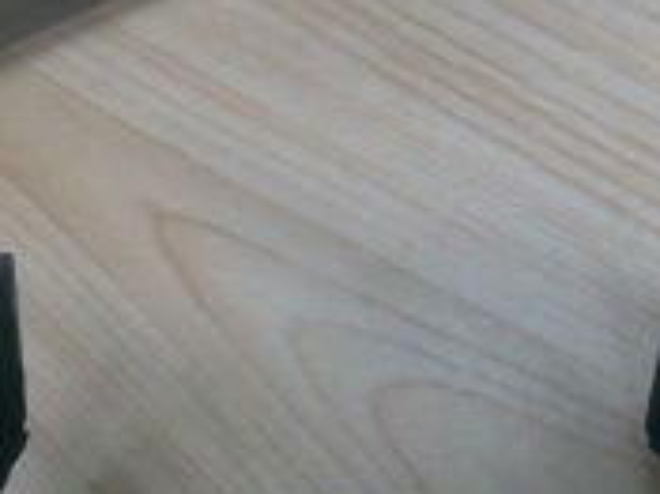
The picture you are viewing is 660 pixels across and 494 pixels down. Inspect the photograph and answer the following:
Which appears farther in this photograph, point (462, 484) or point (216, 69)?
point (216, 69)

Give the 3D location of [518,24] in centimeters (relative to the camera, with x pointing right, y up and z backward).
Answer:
(3.3, 3.9, -15.0)

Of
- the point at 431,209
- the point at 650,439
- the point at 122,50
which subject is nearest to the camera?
the point at 650,439

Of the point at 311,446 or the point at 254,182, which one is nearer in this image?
the point at 311,446

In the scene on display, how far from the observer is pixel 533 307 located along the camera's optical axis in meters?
0.119

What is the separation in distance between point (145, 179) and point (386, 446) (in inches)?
2.39

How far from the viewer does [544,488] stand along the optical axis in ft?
0.345

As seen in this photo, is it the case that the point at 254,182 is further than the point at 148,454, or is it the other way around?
the point at 254,182

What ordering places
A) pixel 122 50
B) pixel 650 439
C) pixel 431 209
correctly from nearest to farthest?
pixel 650 439
pixel 431 209
pixel 122 50

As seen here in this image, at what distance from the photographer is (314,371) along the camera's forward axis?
0.379 feet

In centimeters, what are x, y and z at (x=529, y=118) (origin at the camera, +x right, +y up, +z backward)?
(3.2, 2.1, -13.8)

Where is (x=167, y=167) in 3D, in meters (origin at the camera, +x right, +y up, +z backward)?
(-0.028, 0.013, -0.138)

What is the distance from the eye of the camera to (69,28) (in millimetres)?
159

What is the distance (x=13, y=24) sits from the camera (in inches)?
6.29

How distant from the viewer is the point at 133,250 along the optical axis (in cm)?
12.9

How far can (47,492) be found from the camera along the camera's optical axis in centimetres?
10.8

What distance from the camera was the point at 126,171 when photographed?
138 millimetres

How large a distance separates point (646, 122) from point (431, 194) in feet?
0.120

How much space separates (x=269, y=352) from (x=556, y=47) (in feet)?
0.244

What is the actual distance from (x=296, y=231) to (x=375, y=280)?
0.60 inches

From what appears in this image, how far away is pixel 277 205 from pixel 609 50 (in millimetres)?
63

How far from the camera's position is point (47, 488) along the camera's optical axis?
0.108 meters

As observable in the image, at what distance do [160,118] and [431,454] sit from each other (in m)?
0.075
